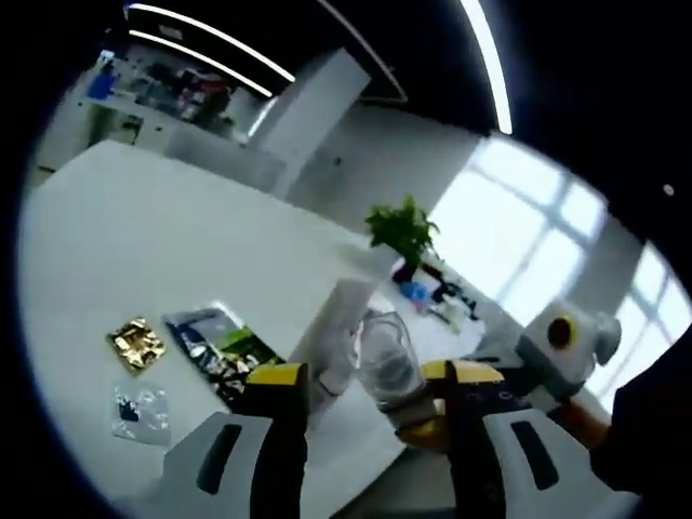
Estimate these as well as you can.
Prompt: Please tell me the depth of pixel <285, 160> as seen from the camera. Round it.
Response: That's 247 cm.

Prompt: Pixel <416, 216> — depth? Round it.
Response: 107 cm, roughly.

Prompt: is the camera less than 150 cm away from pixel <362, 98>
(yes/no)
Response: no

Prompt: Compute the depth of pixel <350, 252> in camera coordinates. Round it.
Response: 106 cm, roughly.

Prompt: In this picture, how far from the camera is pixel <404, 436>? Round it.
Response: 10 cm or so.

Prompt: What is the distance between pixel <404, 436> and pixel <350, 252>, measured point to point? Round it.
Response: Straight line: 98 cm.

